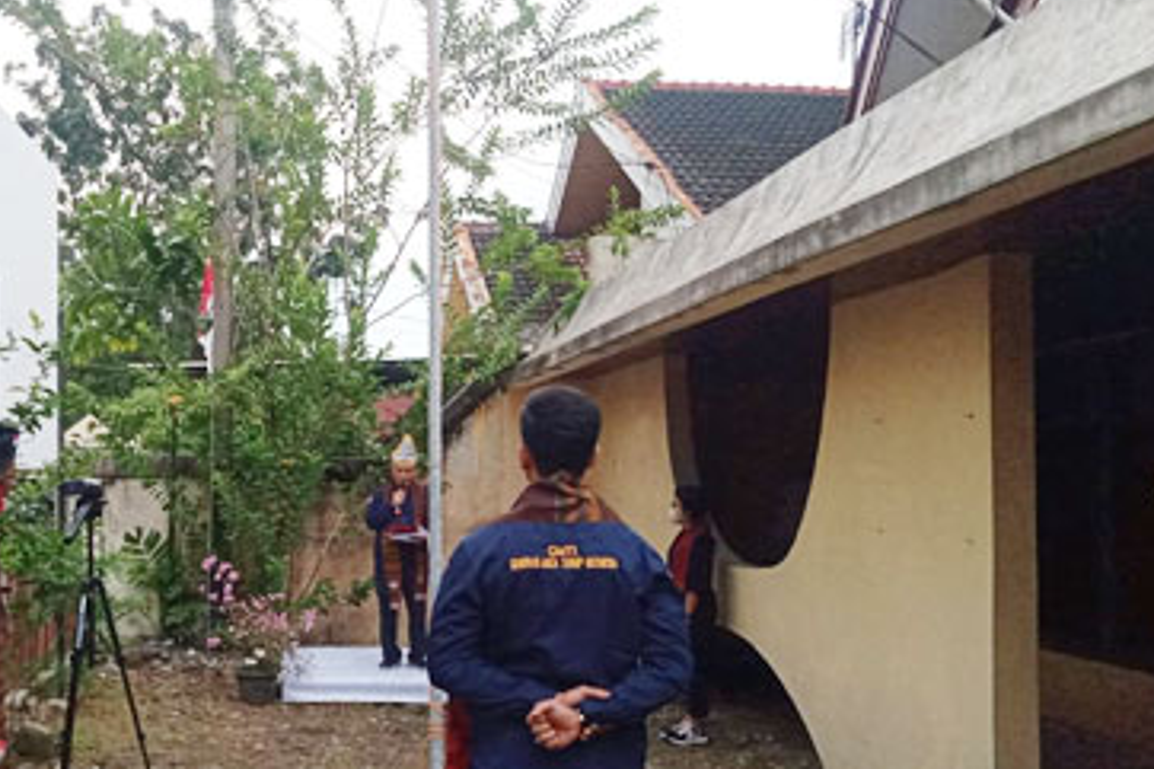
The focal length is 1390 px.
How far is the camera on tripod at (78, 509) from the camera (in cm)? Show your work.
Endpoints: (73, 478), (73, 539)
Actual size ≈ 27.4 cm
Apparent size = 539 - 478 = 61 px
Depth = focal length * actual size / apparent size = 1390 * 27.4 / 61 = 624.4 cm
